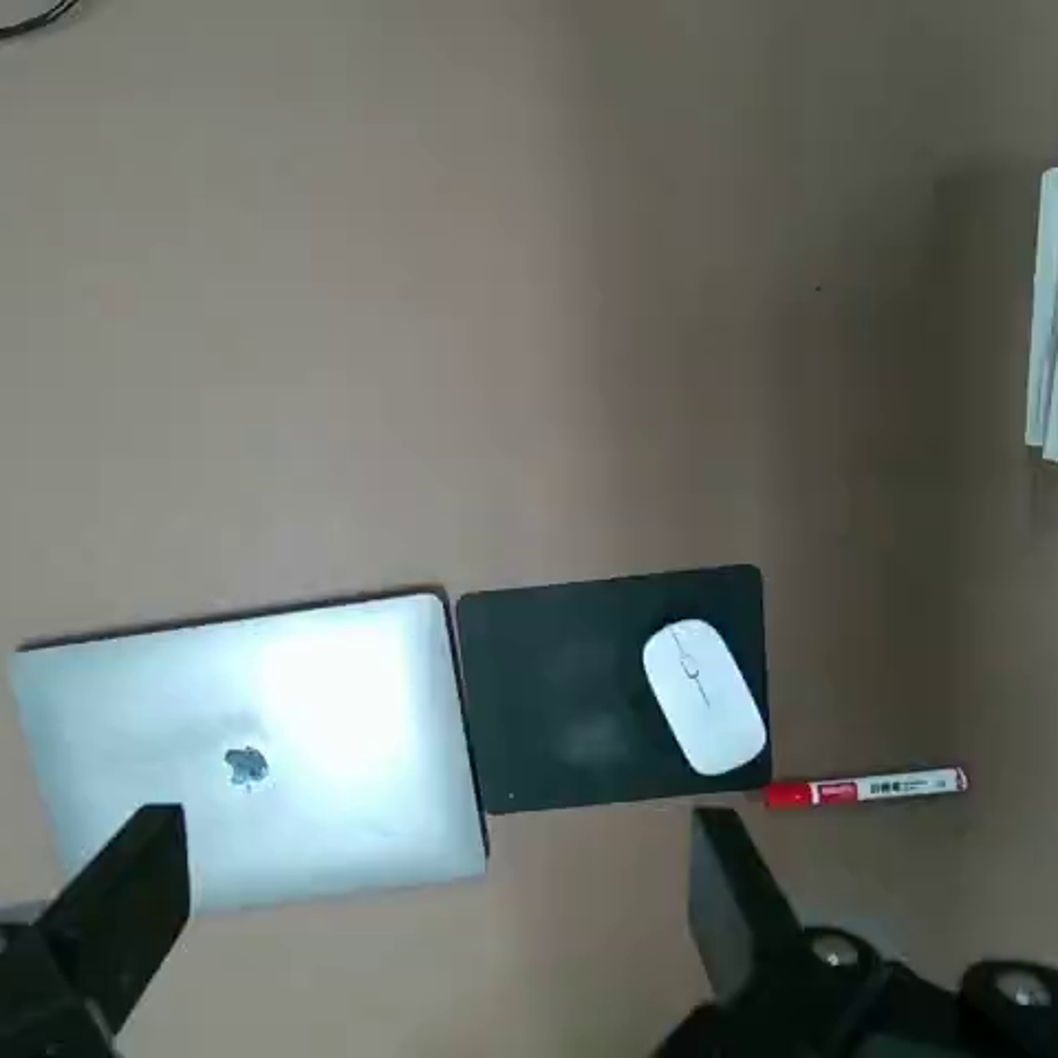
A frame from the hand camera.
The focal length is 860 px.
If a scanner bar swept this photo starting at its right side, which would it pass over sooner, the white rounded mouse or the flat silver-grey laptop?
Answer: the white rounded mouse
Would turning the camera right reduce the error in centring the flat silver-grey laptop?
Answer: no
